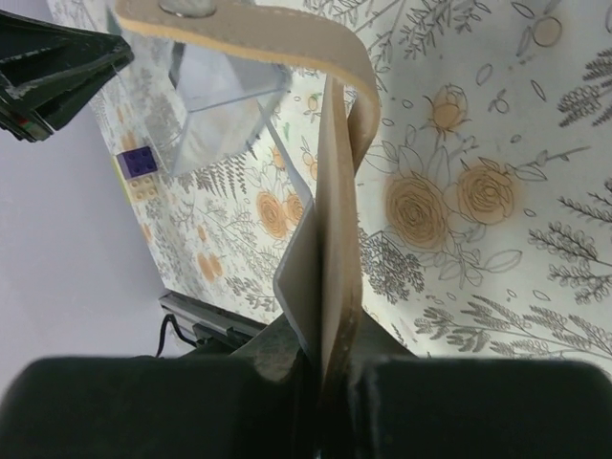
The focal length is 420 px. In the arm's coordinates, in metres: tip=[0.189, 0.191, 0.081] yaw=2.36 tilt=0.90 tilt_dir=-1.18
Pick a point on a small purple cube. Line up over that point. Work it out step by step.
Small purple cube: pixel (138, 163)
Going straight down, the gripper lands at: (455, 214)
Offset right in the image ≈ -0.414 m
Offset up in the image ≈ -0.094 m (as if seen from straight overhead; perspective puts the point's pixel above the landing spot)
Image right, in the arm's axes = (cos(yaw), sin(yaw)) = (cos(2.36), sin(2.36)) = (-0.710, 0.704)
Image up, in the arm's axes = (-sin(yaw), cos(yaw)) = (-0.704, -0.710)
Move = offset right × image right + offset up × image up = -0.414 × (-0.710, 0.704) + (-0.094) × (-0.704, -0.710) = (0.360, -0.225) m
New position = tip + move = (0.189, 0.191) + (0.360, -0.225) = (0.549, -0.034) m
Length of the move = √(0.360² + (-0.225)²) = 0.425 m
Lined up to begin with (within 0.02 m)? 0.425 ≥ 0.02, so no
